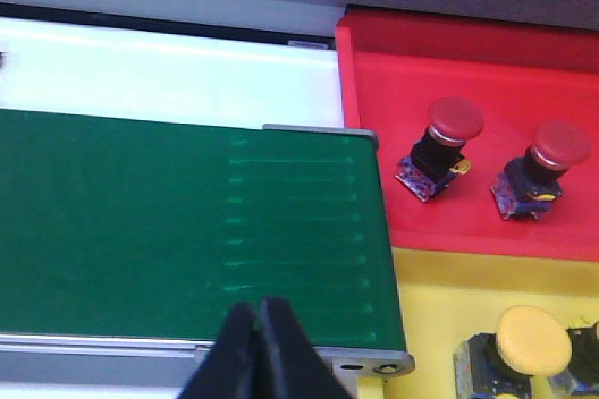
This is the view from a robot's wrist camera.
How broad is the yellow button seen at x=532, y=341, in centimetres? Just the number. 3.6
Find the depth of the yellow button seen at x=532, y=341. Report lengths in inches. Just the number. 11.3
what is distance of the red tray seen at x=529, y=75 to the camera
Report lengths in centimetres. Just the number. 53.1
